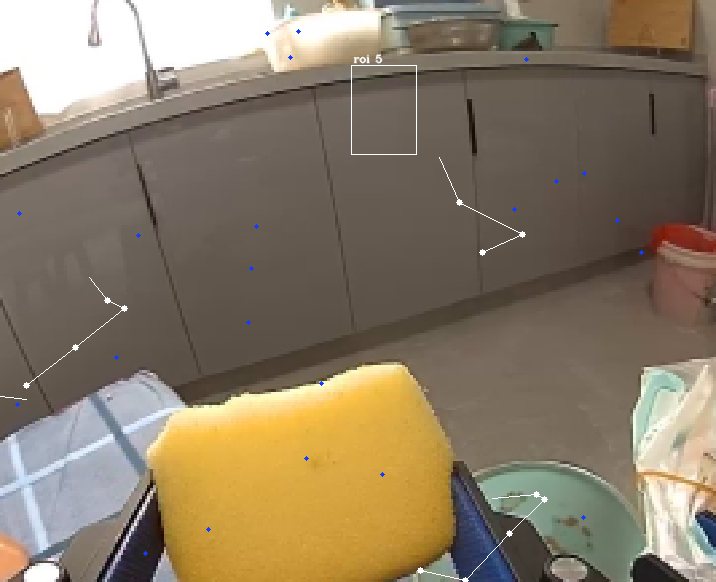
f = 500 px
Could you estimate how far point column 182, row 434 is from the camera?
About 100mm.
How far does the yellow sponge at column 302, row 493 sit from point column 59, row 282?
That's roughly 1143mm.
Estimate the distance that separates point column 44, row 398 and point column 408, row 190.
roughly 1088mm
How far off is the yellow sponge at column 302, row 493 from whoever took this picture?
It's 98mm away.
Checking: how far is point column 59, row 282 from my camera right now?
1015mm or so.
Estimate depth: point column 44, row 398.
I'd say 1089mm.
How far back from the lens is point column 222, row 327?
Its depth is about 1211mm.
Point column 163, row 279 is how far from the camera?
About 1113mm.
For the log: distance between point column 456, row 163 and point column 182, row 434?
approx 1271mm
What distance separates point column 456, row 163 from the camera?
About 1277mm from the camera.
